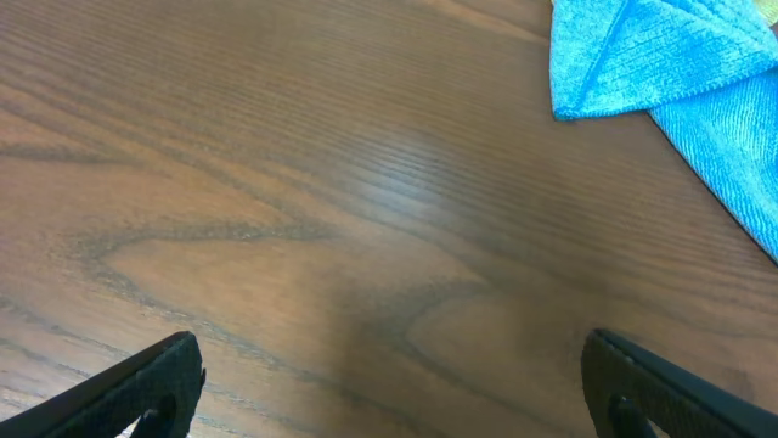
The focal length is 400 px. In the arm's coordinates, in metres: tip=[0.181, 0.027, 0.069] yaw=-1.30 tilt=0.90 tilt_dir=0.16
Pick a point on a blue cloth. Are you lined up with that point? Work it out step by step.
Blue cloth: pixel (674, 59)
Going straight down, the gripper lands at: (359, 385)
Error right in the image ≈ 0.186 m
Error up in the image ≈ 0.186 m
Image right, in the arm's axes = (cos(yaw), sin(yaw)) = (cos(-1.30), sin(-1.30)) = (0.267, -0.964)
Image up, in the arm's axes = (-sin(yaw), cos(yaw)) = (0.964, 0.267)
Move = error right * image right + error up * image up = 0.186 * (0.267, -0.964) + 0.186 * (0.964, 0.267) = (0.229, -0.130) m
Target = tip + move = (0.181, 0.027) + (0.229, -0.130) = (0.410, -0.103) m
Distance to move = sqrt(0.229^2 + (-0.130)^2) = 0.263 m
Lined up (within 0.02 m)? 0.263 >= 0.02, so no
